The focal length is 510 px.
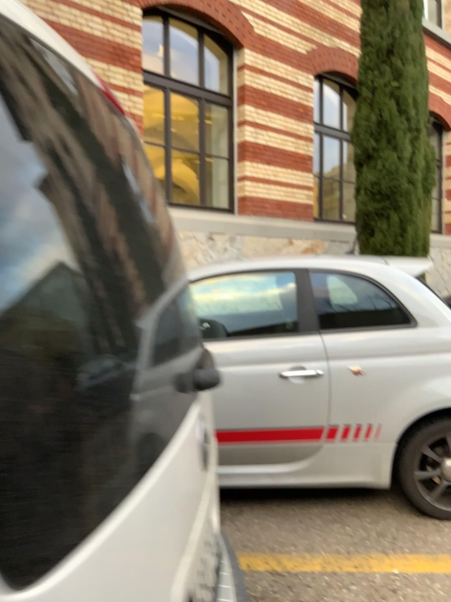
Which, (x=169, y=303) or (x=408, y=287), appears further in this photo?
(x=408, y=287)

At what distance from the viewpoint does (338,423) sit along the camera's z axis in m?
2.74

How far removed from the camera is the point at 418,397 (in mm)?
2705

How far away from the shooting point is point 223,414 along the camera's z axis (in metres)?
2.76

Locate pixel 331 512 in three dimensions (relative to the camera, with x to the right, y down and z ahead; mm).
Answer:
(586, 1198, 2777)

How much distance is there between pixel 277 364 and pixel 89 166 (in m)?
2.20

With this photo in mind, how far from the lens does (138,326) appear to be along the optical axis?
70cm

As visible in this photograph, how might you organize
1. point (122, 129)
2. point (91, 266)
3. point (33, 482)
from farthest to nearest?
point (122, 129), point (91, 266), point (33, 482)

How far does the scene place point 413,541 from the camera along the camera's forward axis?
2508 millimetres

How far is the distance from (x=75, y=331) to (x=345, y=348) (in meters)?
2.41

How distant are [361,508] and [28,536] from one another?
277 cm

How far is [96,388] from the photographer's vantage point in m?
0.52

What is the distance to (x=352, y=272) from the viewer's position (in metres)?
2.92

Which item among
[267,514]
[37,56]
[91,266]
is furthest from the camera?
[267,514]

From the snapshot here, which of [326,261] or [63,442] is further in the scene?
[326,261]

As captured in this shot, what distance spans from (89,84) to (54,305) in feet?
1.45

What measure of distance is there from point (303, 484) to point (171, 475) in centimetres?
225

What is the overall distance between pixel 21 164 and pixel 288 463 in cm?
257

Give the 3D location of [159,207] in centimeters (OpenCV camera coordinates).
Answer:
(-13, -18, 104)

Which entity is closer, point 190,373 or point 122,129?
point 122,129

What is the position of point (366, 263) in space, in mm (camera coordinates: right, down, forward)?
(848, -185, 3021)

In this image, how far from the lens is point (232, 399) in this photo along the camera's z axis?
2.73 meters

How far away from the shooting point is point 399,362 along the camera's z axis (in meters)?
2.73
